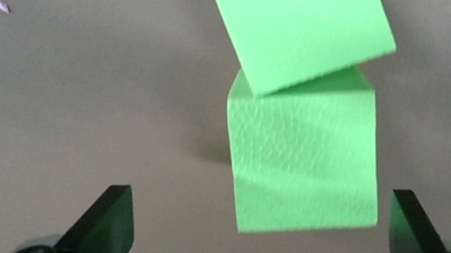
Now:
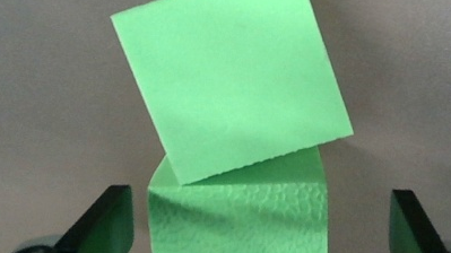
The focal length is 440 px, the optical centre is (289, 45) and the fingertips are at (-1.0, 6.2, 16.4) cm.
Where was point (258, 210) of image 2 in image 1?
[318, 116]
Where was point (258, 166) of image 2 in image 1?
[318, 82]
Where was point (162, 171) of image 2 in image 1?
[239, 84]
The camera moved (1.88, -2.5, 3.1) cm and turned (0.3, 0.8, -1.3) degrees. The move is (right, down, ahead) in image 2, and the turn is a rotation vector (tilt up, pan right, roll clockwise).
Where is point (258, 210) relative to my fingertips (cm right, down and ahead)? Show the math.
Same point in image 1: (318, 116)
Lens distortion: small
With the camera's turn undone = (318, 116) rotated by (-0.3, -0.8, 1.3) degrees = (310, 119)
Disparity in y = 119 - 210 = -91 px
Pixels from centre = 119 - 45 = 74 px
Depth = (focal length * move down - pixels from centre * move ahead) / disparity = (440 * (-2.5) - 74 * 3.1) / (-91) = (-1100 - 229.4) / (-91) = -1329.4 / (-91) = 14.6 cm
Right of the camera = (x - centre x) * depth / focal length = (258 - 289) * 14.6 / 440 = -1.0 cm
Down from the camera = (y - centre y) * depth / focal length = (210 - 45) * 14.6 / 440 = 5.5 cm
From the fingertips = (right, down, depth) - fingertips = (-1.0, 5.5, 14.6) - (-1.0, 6.2, 16.4) = (0.0, -0.7, -1.8) cm
Between the fingers? yes
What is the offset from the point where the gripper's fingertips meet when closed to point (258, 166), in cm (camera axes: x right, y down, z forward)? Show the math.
Same point in image 1: (318, 82)
Lens distortion: small
With the camera's turn undone = (318, 82) rotated by (-0.3, -0.8, 1.3) degrees = (311, 85)
Disparity in y = 85 - 166 = -81 px
Pixels from centre = 85 - 45 = 40 px
Depth = (focal length * move down - pixels from centre * move ahead) / disparity = (440 * (-2.5) - 40 * 3.1) / (-81) = (-1100 - 124) / (-81) = -1224 / (-81) = 15.1 cm
Right of the camera = (x - centre x) * depth / focal length = (258 - 289) * 15.1 / 440 = -1.1 cm
Down from the camera = (y - centre y) * depth / focal length = (166 - 45) * 15.1 / 440 = 4.2 cm
From the fingertips = (right, down, depth) - fingertips = (-1.1, 4.2, 15.1) - (-1.0, 6.2, 16.4) = (-0.1, -2.0, -1.3) cm
Between the fingers? no
